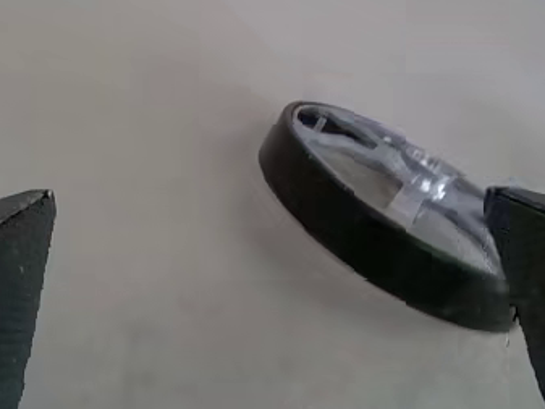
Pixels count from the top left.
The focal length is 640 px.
### depth of pixel (377, 293)
Answer in millimeters.
About 193 mm.

### depth of pixel (223, 354)
Answer in millimeters.
About 154 mm.

### depth of pixel (28, 215)
Answer in millimeters.
About 88 mm.

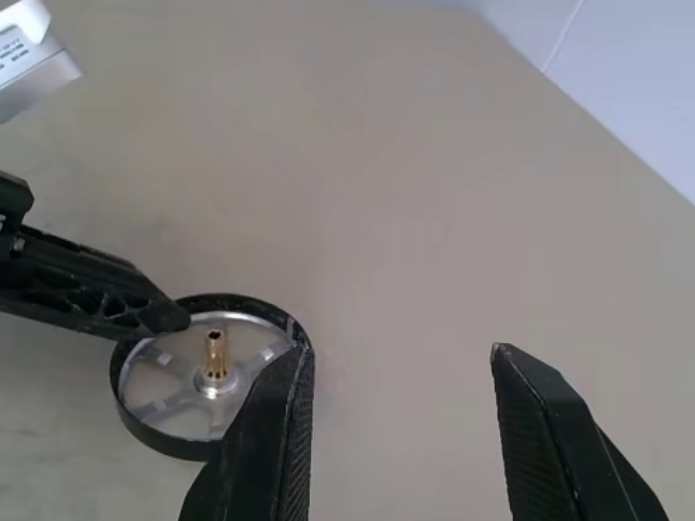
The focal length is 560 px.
### depth of pixel (624, 149)
Answer in millimeters.
About 591 mm.

### depth of pixel (121, 265)
Answer in millimeters.
About 205 mm.

### depth of pixel (306, 402)
Answer in millimeters.
About 88 mm.

